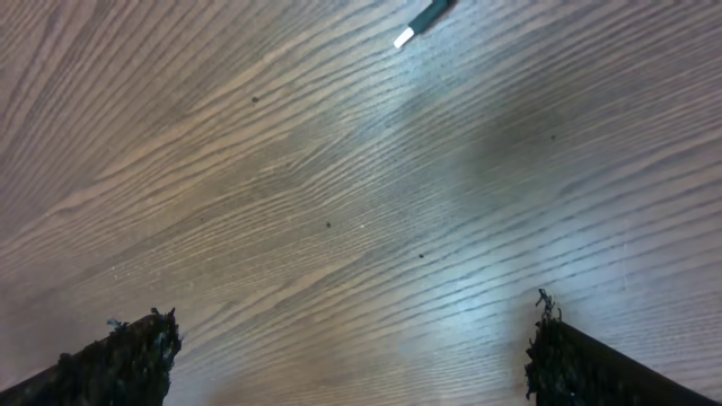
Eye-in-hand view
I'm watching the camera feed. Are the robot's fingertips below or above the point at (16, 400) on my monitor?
Above.
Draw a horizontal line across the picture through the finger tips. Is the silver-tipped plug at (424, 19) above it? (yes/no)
Yes.
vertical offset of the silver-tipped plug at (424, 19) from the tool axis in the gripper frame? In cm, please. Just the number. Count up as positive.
8.0
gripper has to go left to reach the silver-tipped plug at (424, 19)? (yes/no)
No.
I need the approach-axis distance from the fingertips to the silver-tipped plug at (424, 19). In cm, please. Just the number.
17.0
